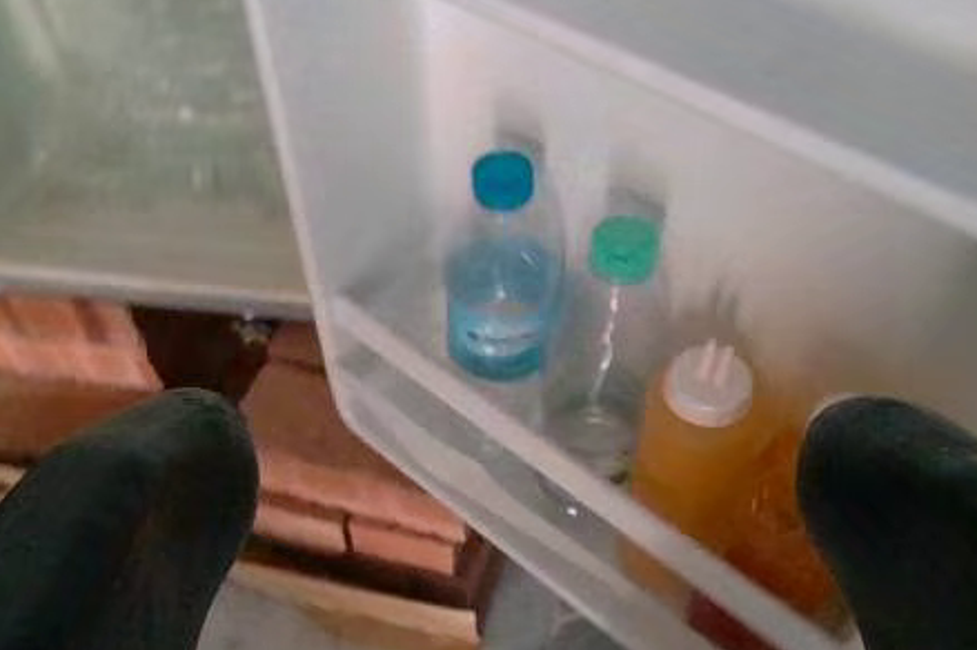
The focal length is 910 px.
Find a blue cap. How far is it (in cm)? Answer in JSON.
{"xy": [504, 185], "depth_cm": 41.6}
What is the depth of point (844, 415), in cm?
9.4
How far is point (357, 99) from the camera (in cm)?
42.9
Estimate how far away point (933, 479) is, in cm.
7.8
